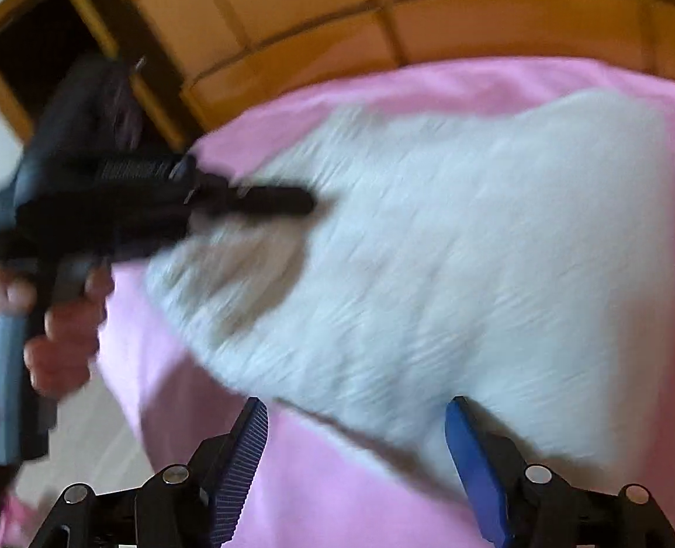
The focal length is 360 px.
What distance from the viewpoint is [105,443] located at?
106.1cm

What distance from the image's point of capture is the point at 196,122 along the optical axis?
4.003ft

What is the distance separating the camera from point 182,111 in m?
1.223

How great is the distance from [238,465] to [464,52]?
1.804 ft

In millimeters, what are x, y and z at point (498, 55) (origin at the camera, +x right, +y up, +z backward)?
(213, 309, -397)

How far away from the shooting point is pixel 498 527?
58 millimetres

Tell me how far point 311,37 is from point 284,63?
0.118m

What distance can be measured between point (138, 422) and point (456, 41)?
0.600m

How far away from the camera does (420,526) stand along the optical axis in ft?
0.433

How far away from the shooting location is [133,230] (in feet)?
0.446

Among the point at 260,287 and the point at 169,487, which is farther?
the point at 260,287

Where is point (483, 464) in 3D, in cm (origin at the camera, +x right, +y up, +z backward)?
(3.6, -4.7, -7.6)

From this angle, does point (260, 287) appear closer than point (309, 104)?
Yes

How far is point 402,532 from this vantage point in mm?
135

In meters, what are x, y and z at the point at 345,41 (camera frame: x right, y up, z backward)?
(0.009, 0.413, -0.542)

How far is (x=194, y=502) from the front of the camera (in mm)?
64

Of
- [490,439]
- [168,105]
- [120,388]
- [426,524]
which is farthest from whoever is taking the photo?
[168,105]

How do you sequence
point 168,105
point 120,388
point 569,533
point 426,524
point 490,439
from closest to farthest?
1. point 569,533
2. point 490,439
3. point 426,524
4. point 120,388
5. point 168,105

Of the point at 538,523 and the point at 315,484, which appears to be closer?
the point at 538,523

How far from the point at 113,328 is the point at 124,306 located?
34 mm

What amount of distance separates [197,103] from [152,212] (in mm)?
1110

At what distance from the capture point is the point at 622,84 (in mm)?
277

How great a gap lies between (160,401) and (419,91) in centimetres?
47.1
